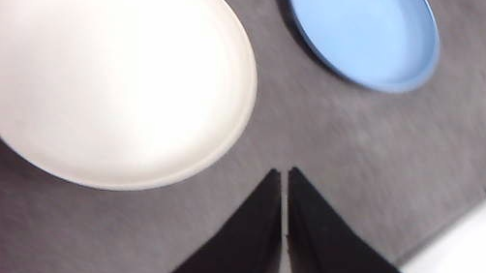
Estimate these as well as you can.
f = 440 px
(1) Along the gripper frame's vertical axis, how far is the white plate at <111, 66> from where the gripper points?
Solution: Down 4.3 cm
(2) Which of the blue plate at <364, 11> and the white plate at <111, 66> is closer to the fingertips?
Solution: The white plate
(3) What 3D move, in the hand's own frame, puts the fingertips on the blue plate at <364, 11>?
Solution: Right 9.2 cm, down 3.8 cm and forward 40.6 cm
